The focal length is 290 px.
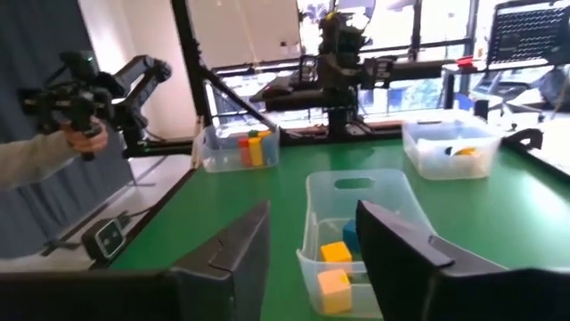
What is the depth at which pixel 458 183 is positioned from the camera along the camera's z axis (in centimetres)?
52.4

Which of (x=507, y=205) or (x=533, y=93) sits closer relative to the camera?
(x=507, y=205)

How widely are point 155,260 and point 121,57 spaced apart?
2919 millimetres

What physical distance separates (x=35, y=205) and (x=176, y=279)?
8.145ft

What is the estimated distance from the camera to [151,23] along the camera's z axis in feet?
9.477

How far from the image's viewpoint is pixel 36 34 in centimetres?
191.4

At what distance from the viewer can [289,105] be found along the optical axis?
1152mm

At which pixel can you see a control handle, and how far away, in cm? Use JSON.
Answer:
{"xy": [81, 99], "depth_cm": 50.7}

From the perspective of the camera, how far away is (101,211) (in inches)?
90.51

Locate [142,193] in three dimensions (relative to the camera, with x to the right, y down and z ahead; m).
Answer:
(-1.305, 0.279, 2.543)

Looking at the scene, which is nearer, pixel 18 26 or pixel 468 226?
pixel 468 226

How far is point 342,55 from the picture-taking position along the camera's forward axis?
55.8 centimetres

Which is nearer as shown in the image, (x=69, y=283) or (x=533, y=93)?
(x=69, y=283)

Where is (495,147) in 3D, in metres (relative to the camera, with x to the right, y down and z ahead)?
(0.354, -0.024, 0.499)

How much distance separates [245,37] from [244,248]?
10.503 feet

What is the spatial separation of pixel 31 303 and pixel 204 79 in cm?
76.6

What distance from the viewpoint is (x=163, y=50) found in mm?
2981

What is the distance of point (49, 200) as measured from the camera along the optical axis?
1.961 metres
